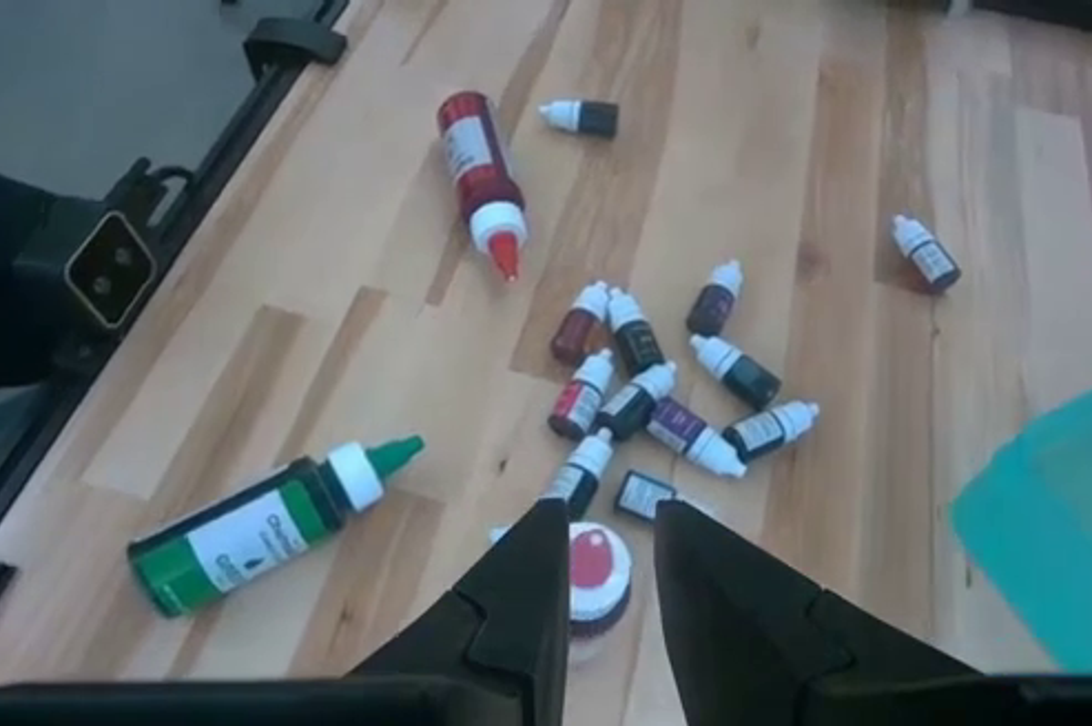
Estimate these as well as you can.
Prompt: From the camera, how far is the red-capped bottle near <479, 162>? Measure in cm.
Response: 37.5cm

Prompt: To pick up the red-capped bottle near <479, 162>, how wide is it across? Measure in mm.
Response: 30mm

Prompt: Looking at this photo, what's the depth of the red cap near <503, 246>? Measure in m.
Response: 0.364m

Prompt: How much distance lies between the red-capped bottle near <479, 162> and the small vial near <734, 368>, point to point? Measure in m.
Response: 0.168m

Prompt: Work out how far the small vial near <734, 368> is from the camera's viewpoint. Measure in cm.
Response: 34.5cm

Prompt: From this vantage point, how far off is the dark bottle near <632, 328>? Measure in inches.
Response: 13.9in

